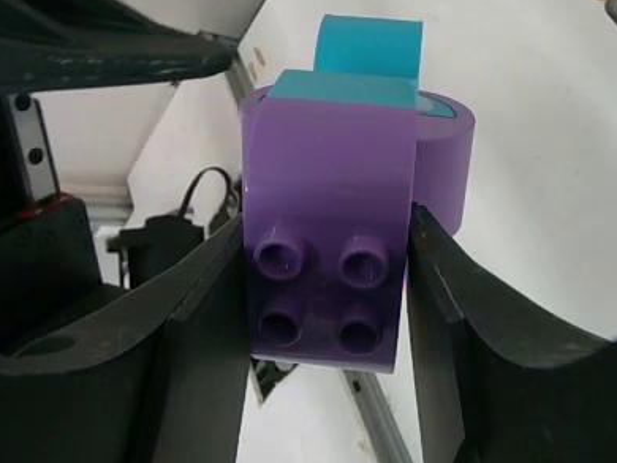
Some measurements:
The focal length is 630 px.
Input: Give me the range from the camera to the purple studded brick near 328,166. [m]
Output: ~0.119m.
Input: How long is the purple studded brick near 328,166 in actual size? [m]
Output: ~0.054m.
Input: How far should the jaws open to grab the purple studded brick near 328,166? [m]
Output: ~0.031m.
